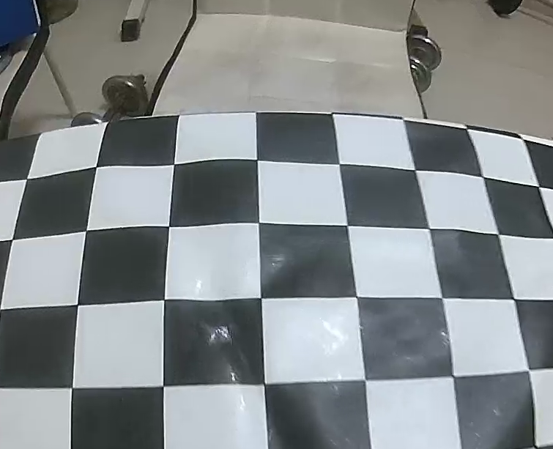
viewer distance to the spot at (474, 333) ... 18.8 cm
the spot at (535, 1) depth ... 186.2 cm
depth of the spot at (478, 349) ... 18.4 cm
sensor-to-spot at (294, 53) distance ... 73.7 cm
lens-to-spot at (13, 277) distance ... 18.5 cm
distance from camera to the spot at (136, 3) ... 148.7 cm
